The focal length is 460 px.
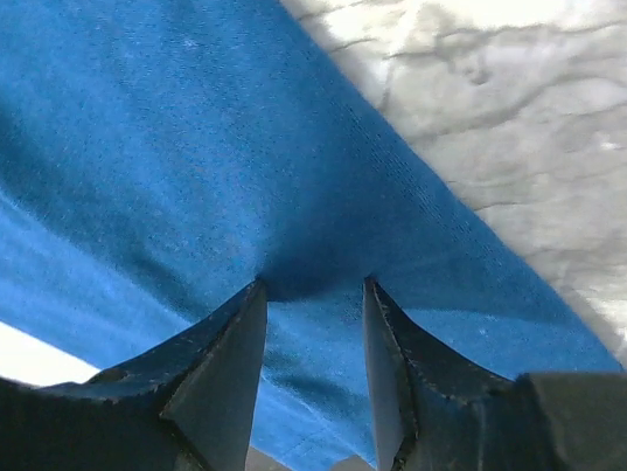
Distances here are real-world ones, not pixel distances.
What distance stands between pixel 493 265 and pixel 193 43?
3.74 inches

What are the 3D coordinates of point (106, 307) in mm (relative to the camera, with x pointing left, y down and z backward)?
(75, 26, -168)

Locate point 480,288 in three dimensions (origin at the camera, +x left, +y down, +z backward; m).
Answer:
(-0.049, 0.015, -0.133)

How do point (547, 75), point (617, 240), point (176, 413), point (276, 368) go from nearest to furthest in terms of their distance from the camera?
point (176, 413)
point (547, 75)
point (617, 240)
point (276, 368)

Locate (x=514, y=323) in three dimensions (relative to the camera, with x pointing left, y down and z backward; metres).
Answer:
(-0.063, 0.027, -0.141)

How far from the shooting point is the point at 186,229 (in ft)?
0.444

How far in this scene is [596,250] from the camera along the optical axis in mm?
118

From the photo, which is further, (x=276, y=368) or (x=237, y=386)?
(x=276, y=368)

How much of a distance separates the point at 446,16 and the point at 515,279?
0.077 metres

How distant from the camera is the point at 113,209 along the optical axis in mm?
135

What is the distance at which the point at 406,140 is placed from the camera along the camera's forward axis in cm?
10.6

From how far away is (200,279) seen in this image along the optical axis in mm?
150

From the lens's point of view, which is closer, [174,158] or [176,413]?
[176,413]

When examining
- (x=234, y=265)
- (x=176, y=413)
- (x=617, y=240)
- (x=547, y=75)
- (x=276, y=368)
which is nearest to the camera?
(x=176, y=413)

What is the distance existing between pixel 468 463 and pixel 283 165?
0.084 m

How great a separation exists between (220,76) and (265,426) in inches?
6.25

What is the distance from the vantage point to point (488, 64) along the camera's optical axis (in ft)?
0.294

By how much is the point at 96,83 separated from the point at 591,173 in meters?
0.116

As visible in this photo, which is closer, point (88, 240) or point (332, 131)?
point (332, 131)

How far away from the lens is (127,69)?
0.342 ft

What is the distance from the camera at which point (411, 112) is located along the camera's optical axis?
10.1 cm

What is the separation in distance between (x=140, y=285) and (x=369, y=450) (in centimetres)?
12.6

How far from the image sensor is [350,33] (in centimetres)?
9.1
